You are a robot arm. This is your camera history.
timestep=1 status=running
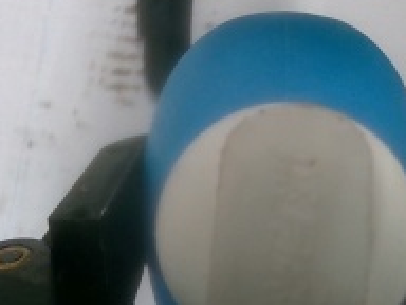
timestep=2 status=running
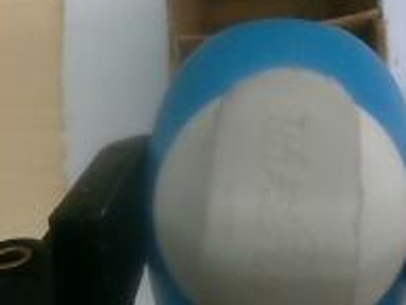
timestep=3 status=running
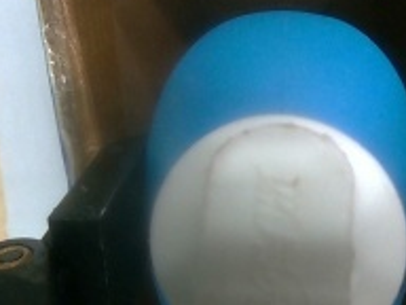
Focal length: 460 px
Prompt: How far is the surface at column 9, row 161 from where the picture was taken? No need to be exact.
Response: about 29cm

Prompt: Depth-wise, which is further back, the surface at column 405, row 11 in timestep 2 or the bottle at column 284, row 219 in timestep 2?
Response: the surface at column 405, row 11 in timestep 2

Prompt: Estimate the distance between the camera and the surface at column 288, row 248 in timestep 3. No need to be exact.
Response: about 7cm

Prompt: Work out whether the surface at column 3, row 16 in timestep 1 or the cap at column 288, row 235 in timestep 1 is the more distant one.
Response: the surface at column 3, row 16 in timestep 1

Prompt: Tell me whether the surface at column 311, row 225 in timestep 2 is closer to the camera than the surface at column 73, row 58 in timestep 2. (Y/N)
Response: Y

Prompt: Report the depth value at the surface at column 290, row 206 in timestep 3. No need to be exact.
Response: about 7cm

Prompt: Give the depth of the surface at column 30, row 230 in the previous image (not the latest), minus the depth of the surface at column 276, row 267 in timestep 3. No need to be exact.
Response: 35cm

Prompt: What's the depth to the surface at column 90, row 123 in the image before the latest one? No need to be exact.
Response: about 40cm

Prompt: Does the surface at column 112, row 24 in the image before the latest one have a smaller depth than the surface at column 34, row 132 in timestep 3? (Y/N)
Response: N

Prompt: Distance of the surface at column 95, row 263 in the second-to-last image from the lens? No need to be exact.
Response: about 8cm

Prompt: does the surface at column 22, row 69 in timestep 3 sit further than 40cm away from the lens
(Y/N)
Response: N

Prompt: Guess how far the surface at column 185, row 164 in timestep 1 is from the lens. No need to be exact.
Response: about 7cm

